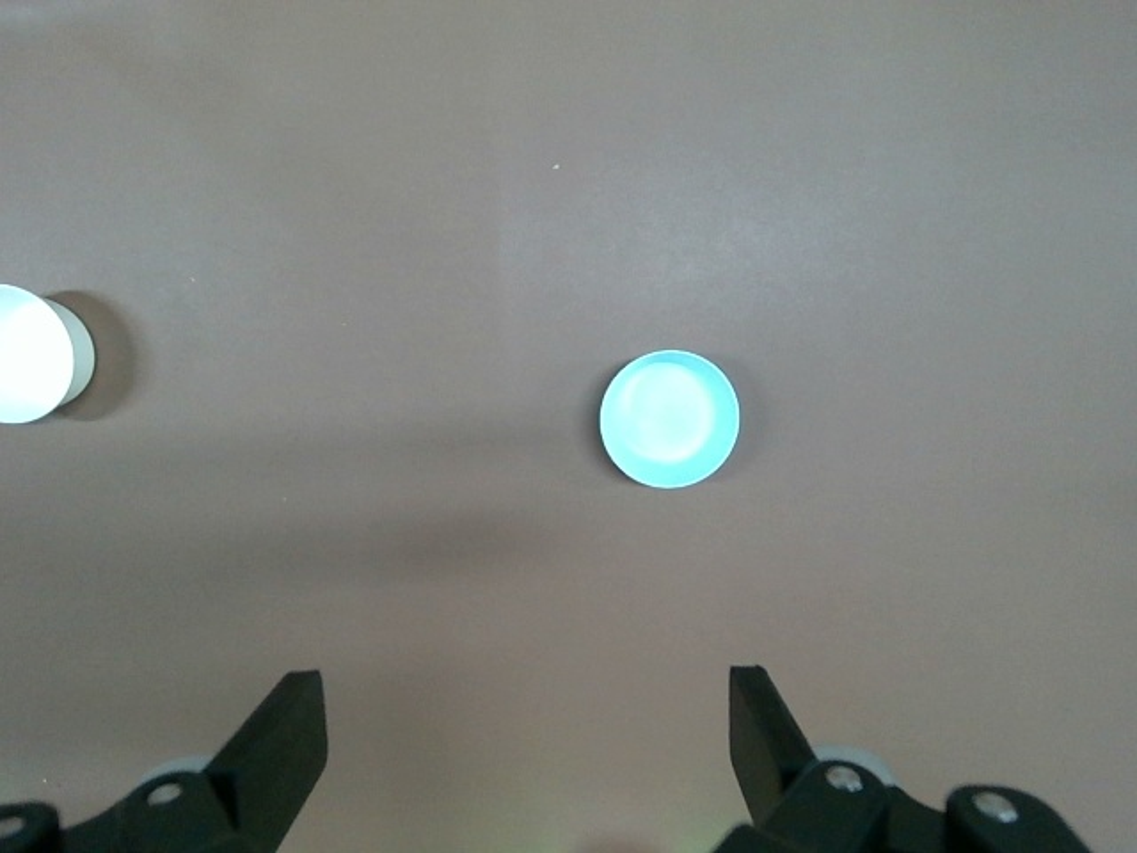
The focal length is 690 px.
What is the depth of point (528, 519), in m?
0.652
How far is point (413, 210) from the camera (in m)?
0.609
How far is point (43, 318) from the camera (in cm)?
59.4
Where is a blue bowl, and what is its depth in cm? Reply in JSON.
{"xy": [668, 409], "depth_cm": 62.5}
